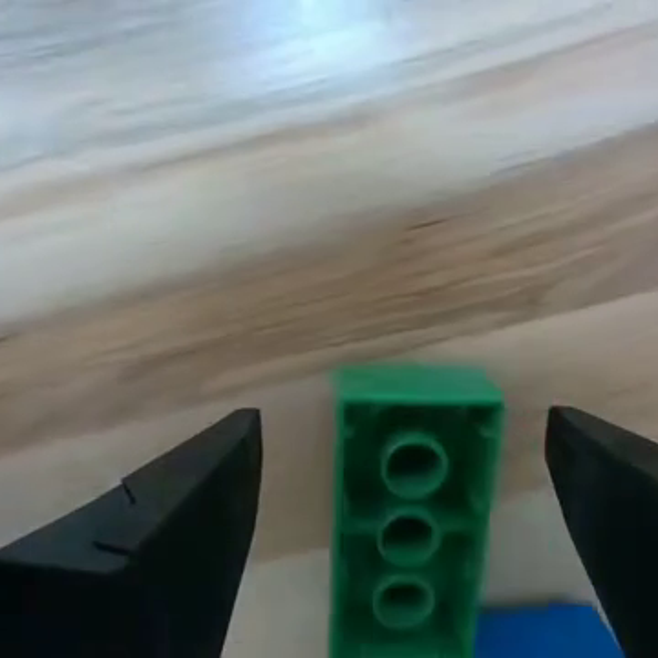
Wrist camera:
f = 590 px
How much distance separates the camera from the long green block at (x=412, y=512)? (Unit: inches)

roughly 4.6 inches

Sideways, where's the long green block at (x=412, y=512) compared to the fingertips? (Unit: inches)

right: 0.1 inches

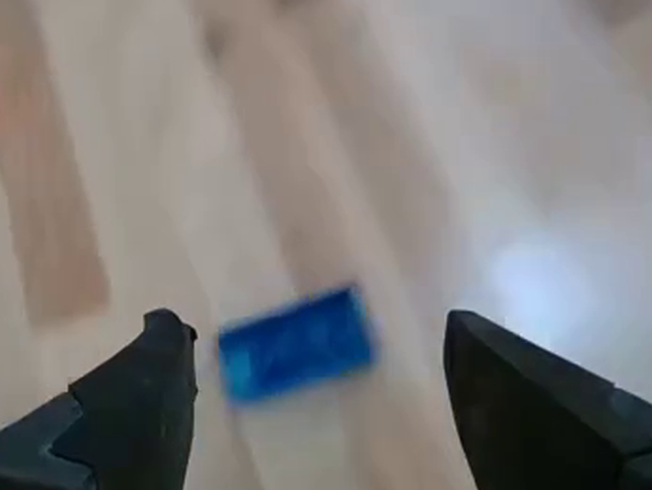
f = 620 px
How much distance separates the camera from the small blue studded brick at (x=294, y=347)? (Unit: inches)

roughly 10.2 inches

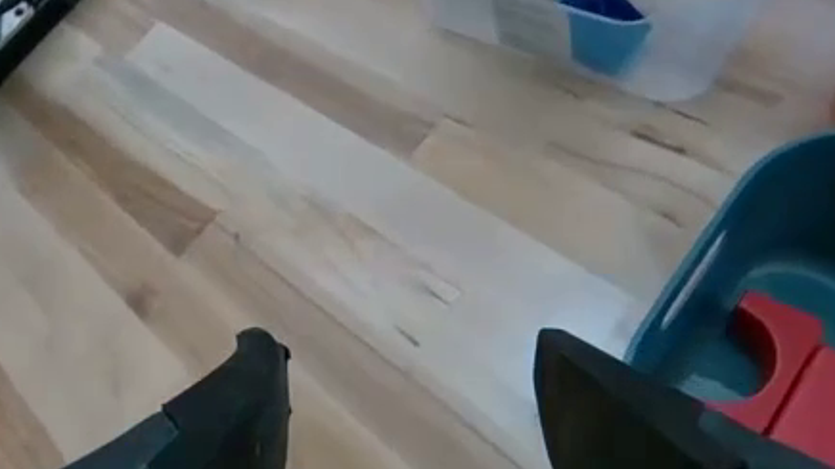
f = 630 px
How much distance separates the camera from the teal bin at (x=799, y=194)? (Unit: inches)

roughly 9.6 inches

